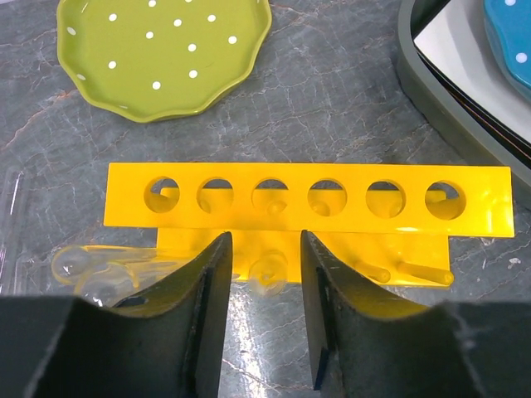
Left of the end effector or right of it, where's the green dotted plate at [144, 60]? left
How far to go forward till I'm level with the green dotted plate? 8.1 in
